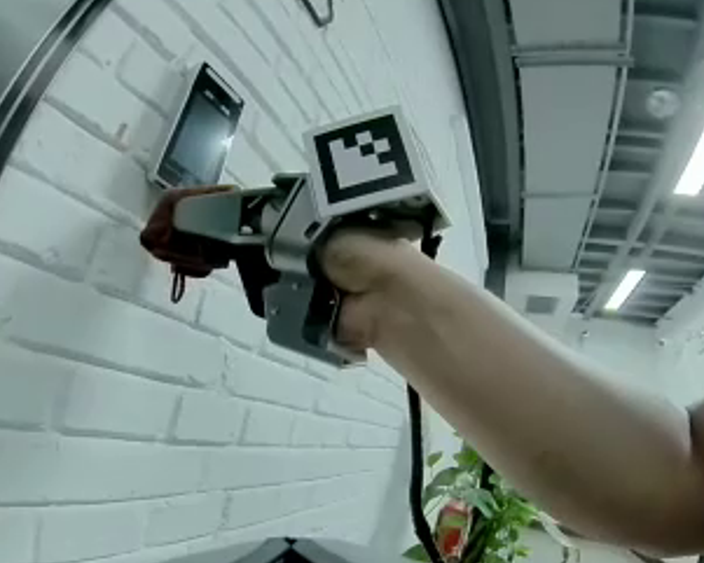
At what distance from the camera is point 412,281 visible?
20.9 cm

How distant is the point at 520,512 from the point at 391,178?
1.399 m

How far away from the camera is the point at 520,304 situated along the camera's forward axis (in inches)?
157.82

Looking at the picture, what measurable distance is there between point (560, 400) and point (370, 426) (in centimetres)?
78.1

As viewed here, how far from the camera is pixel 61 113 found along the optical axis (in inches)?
9.14

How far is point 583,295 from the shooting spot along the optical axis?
4613mm

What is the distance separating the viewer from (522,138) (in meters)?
2.452

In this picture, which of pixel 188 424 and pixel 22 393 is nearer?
pixel 22 393

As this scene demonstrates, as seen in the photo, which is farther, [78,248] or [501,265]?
[501,265]

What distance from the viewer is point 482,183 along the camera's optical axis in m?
3.329

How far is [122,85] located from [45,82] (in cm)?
8.1

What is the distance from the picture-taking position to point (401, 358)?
214 mm

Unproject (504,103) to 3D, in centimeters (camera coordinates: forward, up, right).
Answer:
(235.3, 122.2, 103.1)

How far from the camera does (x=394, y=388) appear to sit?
1.053 m

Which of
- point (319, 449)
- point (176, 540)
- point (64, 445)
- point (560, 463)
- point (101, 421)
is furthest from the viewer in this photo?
point (319, 449)

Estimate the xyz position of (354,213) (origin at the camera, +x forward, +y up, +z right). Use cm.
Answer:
(22.2, 4.2, 0.2)

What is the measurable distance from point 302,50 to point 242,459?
2.156ft

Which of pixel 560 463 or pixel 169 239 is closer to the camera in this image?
pixel 560 463

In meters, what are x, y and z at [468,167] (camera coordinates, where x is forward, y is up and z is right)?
(2.124, 0.685, 0.688)

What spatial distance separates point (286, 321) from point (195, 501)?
0.966 ft

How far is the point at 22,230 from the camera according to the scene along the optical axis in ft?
0.667

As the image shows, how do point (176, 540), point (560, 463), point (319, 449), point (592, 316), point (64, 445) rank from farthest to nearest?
point (592, 316) > point (319, 449) > point (176, 540) > point (64, 445) > point (560, 463)

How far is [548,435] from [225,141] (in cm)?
39.7
